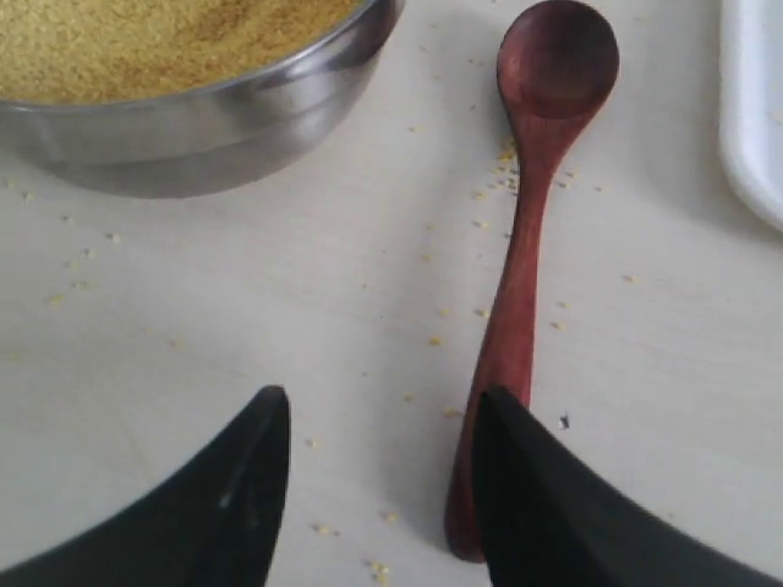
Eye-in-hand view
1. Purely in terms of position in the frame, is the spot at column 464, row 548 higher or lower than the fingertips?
The spot at column 464, row 548 is lower in the frame.
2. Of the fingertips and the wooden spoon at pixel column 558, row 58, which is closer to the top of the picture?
The wooden spoon at pixel column 558, row 58 is nearer the top of the picture than the fingertips.
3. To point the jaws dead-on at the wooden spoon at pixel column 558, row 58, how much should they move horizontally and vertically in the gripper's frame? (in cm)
It's 6.1 centimetres right and 6.7 centimetres up.
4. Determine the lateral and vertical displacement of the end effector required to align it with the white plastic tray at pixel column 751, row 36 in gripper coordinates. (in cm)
You'd move 13.6 centimetres right and 7.4 centimetres up.
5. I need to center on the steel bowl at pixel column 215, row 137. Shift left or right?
Left.
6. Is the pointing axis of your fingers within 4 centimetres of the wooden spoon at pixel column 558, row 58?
Nope
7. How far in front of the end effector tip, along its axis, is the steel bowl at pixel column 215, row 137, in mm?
36 millimetres in the pointing direction.
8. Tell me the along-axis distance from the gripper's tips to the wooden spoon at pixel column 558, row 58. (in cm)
12.3 centimetres more.
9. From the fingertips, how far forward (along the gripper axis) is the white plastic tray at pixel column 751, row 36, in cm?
That'd be 13.8 centimetres.
